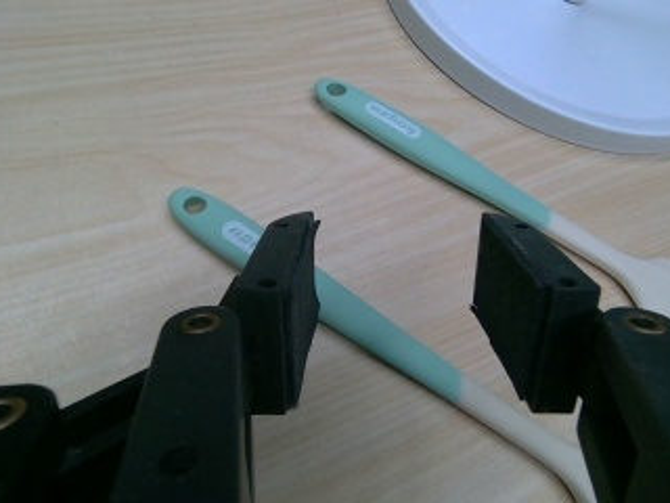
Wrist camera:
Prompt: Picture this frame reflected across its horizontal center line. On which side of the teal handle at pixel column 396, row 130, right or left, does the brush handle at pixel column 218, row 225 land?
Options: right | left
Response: left

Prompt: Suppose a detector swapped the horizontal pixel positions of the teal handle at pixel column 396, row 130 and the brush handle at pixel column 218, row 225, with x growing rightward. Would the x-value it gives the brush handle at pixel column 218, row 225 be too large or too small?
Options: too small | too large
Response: too large

